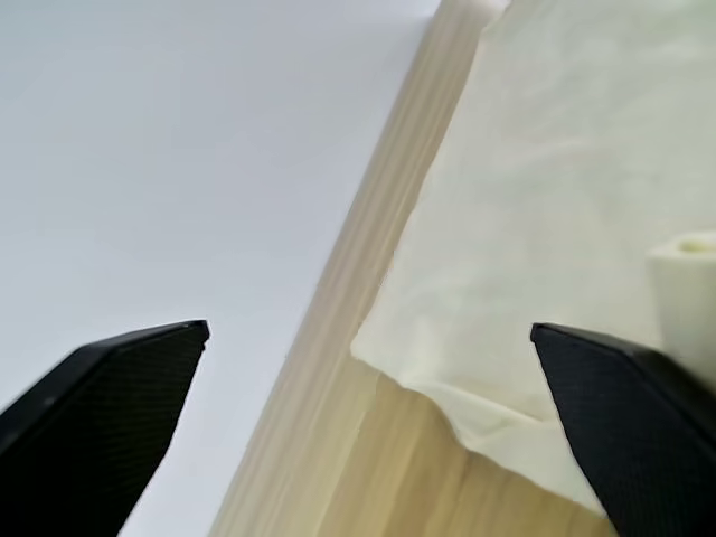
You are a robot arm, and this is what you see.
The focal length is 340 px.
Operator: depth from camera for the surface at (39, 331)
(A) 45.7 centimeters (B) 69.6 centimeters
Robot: (A) 45.7 centimeters
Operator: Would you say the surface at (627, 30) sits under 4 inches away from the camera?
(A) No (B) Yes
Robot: (A) No
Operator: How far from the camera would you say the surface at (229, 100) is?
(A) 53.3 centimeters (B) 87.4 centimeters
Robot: (A) 53.3 centimeters
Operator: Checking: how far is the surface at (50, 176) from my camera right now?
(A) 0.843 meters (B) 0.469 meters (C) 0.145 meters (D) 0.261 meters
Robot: (B) 0.469 meters
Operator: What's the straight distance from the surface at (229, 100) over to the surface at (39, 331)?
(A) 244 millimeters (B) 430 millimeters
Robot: (B) 430 millimeters
